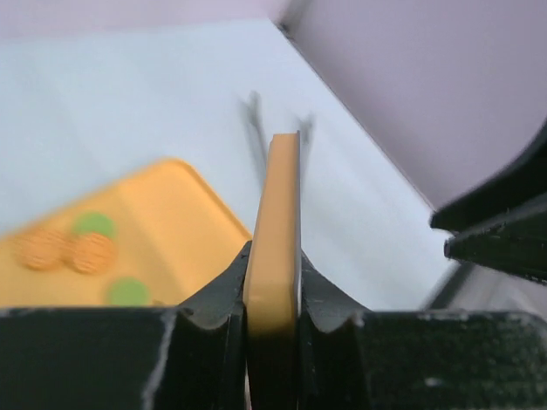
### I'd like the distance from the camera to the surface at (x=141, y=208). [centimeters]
Depth: 46.7cm.

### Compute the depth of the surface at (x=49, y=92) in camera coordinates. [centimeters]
49.9cm from the camera.

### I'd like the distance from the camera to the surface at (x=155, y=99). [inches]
22.6in from the camera.

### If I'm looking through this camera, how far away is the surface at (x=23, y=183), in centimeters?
Depth: 42.3cm.

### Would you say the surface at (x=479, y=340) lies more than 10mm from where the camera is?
yep

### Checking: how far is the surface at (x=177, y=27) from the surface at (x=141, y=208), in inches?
Roughly 15.7in in a straight line.

